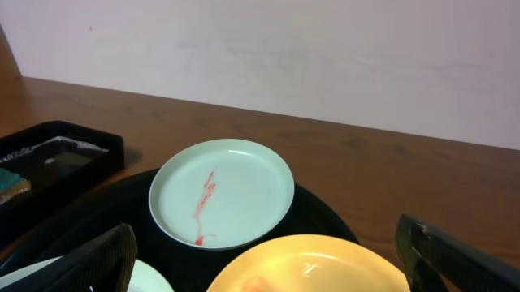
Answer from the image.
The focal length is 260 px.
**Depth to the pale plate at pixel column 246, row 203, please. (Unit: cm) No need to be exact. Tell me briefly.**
Roughly 34 cm from the viewpoint.

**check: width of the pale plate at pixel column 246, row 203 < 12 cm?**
No.

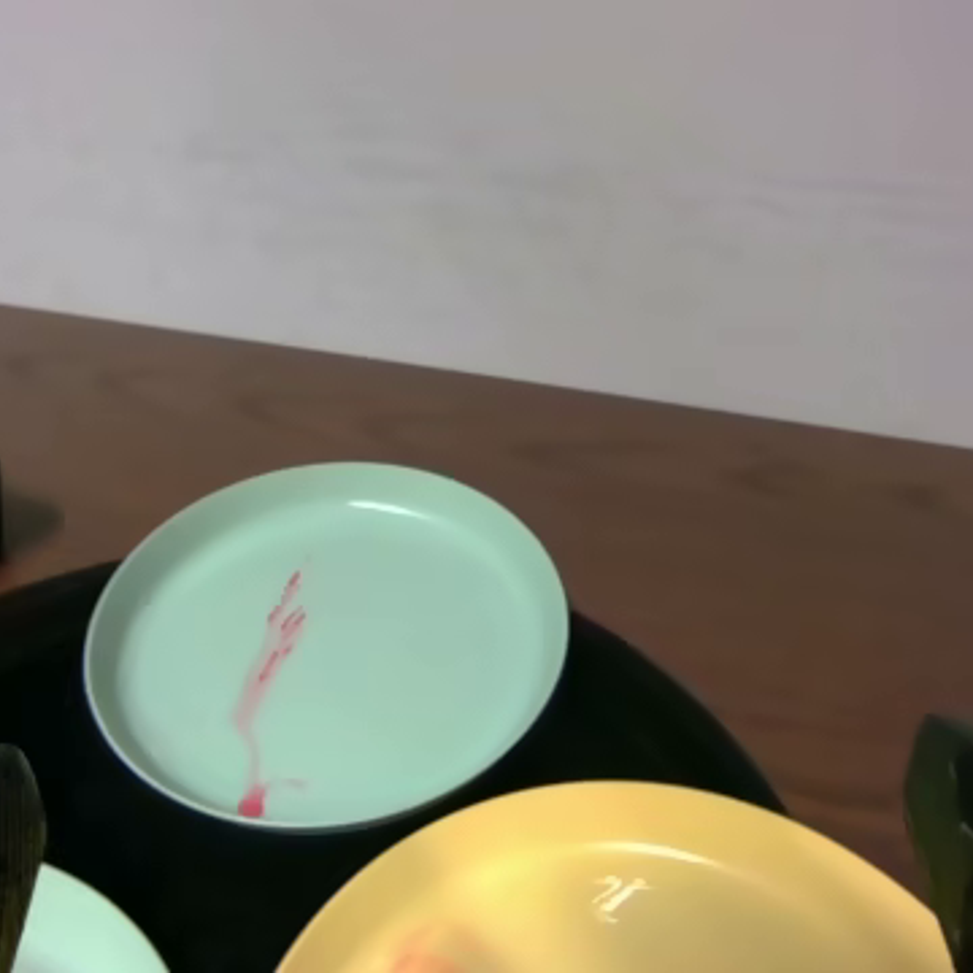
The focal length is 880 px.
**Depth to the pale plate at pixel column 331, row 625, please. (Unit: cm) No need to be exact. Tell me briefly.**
Roughly 35 cm from the viewpoint.

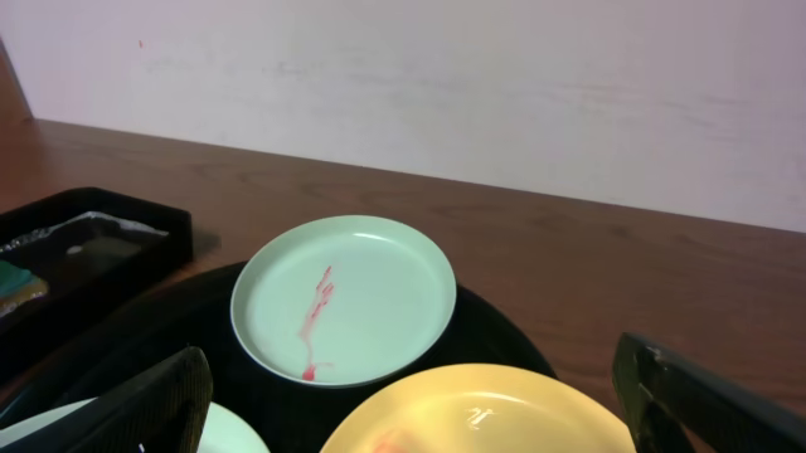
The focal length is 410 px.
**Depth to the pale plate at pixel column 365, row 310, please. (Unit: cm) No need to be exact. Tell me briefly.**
Roughly 34 cm from the viewpoint.

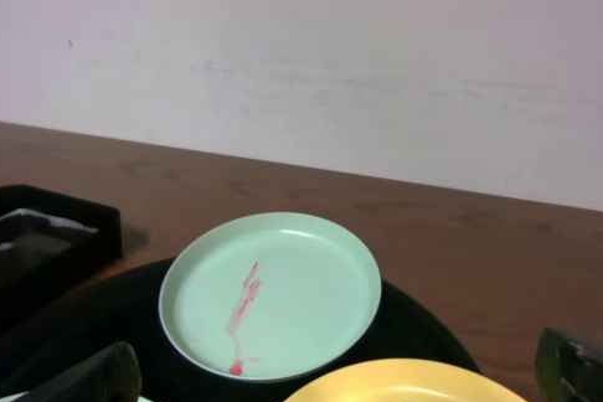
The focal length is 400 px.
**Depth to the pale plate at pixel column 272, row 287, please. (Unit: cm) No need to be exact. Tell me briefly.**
Roughly 35 cm from the viewpoint.

